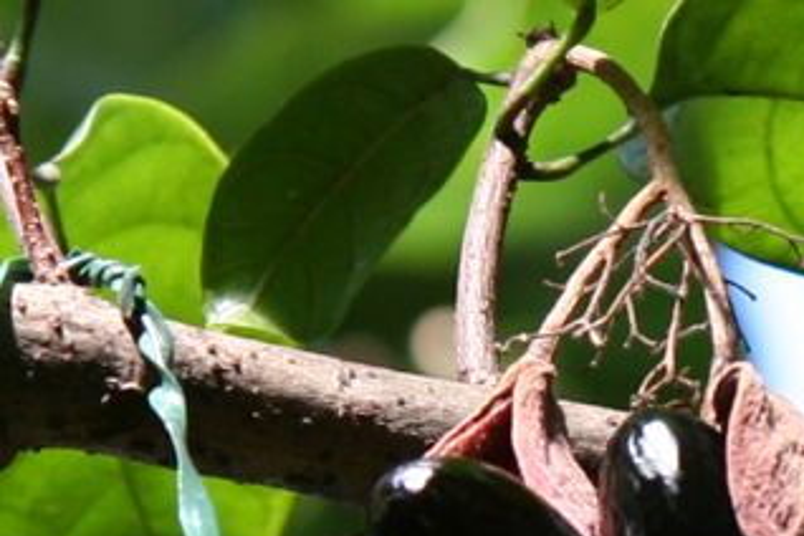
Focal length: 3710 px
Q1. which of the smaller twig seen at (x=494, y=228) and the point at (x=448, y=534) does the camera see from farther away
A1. the smaller twig seen at (x=494, y=228)

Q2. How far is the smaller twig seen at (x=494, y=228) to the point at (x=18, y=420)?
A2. 0.045 m

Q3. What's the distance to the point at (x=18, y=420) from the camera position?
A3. 0.281 m

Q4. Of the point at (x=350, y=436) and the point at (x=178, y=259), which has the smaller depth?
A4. the point at (x=350, y=436)

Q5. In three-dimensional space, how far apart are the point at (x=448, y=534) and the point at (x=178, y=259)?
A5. 0.124 m

